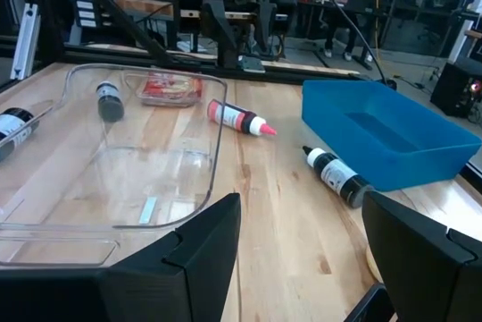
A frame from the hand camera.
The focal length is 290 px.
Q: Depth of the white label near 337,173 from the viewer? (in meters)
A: 0.360 meters
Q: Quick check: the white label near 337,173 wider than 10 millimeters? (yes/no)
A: yes
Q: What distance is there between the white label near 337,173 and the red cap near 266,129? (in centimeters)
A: 14.5 centimeters
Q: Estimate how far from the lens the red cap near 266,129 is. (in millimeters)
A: 451 millimeters
